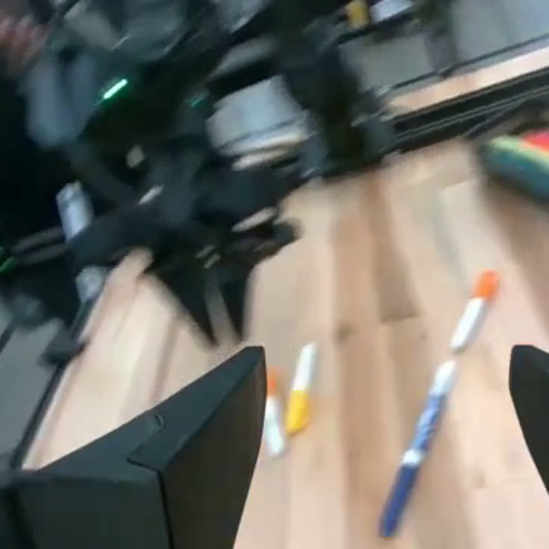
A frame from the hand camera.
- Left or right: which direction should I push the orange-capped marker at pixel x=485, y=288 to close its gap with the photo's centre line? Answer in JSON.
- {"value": "left"}
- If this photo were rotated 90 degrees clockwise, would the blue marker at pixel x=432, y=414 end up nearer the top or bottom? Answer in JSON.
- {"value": "bottom"}
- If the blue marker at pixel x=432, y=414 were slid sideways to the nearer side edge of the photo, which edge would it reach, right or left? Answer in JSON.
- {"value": "right"}
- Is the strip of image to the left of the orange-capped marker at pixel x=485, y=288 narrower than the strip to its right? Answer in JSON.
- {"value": "no"}
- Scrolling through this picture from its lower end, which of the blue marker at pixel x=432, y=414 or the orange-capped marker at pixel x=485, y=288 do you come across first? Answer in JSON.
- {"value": "the blue marker"}
